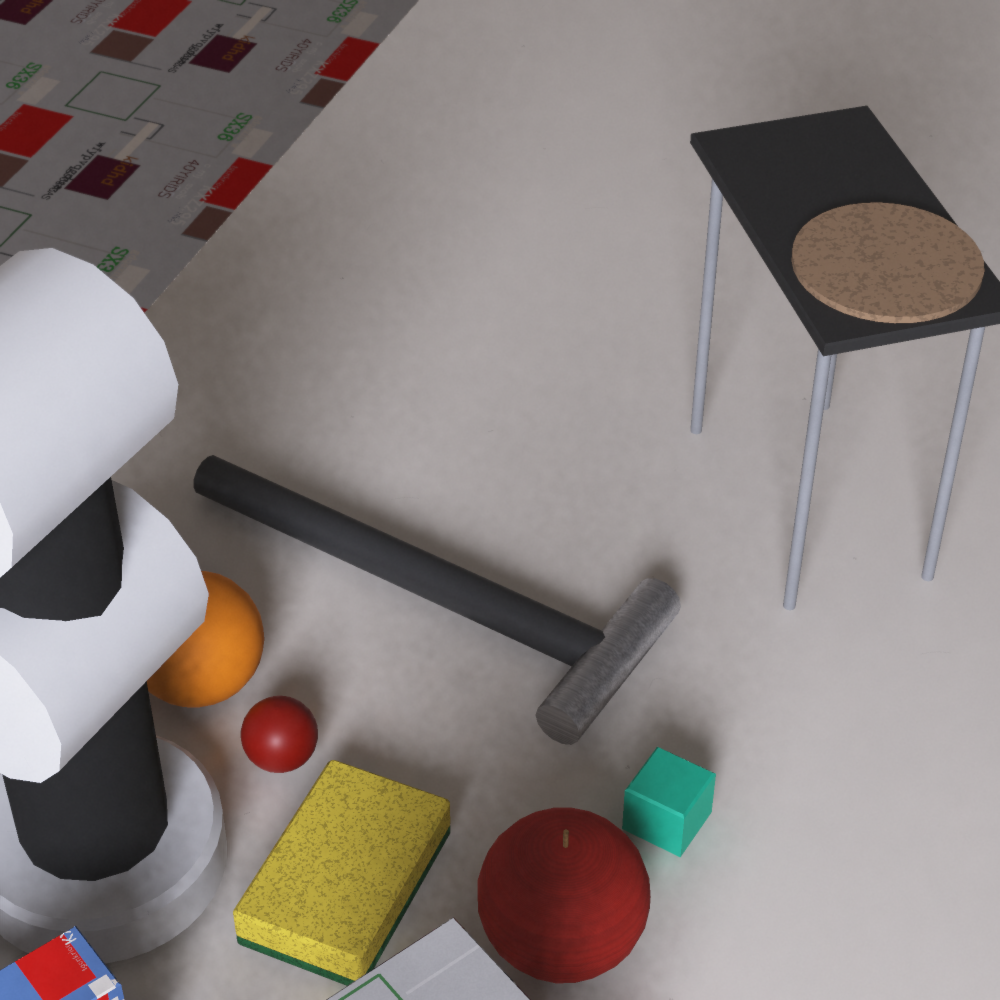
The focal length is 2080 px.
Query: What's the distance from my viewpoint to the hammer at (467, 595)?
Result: Around 114.4 centimetres.
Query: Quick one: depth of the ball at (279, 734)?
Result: Around 105.4 centimetres.
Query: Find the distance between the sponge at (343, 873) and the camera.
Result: Around 100.3 centimetres.
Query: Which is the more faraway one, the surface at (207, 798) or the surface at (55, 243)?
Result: The surface at (55, 243).
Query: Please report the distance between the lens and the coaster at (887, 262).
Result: Around 105.5 centimetres.
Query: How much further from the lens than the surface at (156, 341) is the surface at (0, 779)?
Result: Around 19.7 centimetres.
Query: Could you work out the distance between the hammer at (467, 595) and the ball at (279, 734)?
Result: Around 14.6 centimetres.
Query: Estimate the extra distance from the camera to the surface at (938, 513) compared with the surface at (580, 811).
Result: Around 16.9 centimetres.
